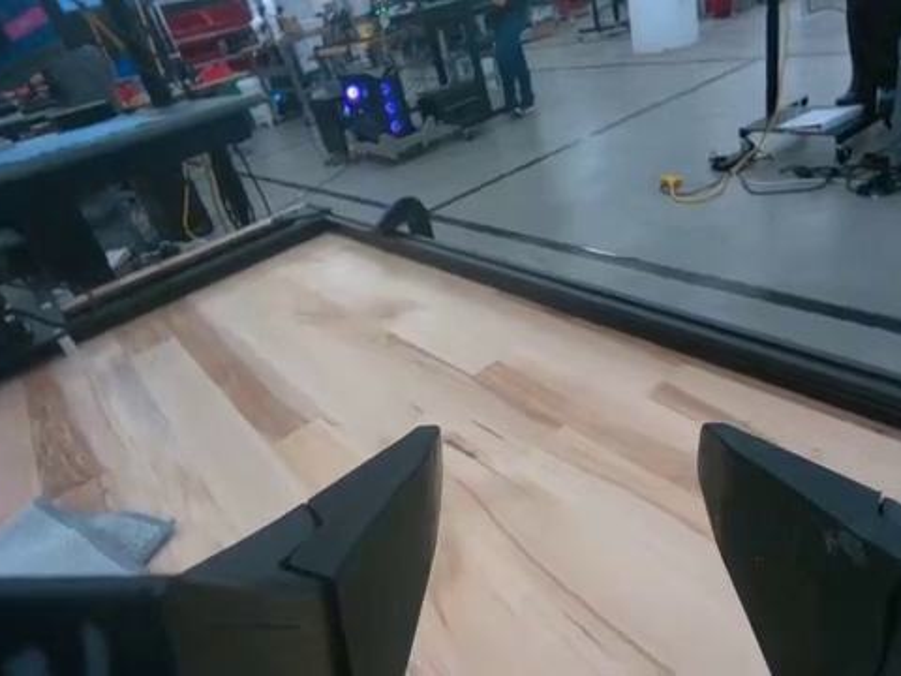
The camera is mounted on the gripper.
**In the picture from the camera on the wrist, what's the up/down difference between the grey cloth at (53, 543) and the gripper's direction line?
[A] 17.6 cm down [B] 17.6 cm up**
A

**Along the gripper's pointing direction, would the grey cloth at (53, 543) lie beyond a 37 cm advance?
[A] Yes [B] No**
B

**Would you say the grey cloth at (53, 543) is left or right of the gripper?
[A] right [B] left**
B

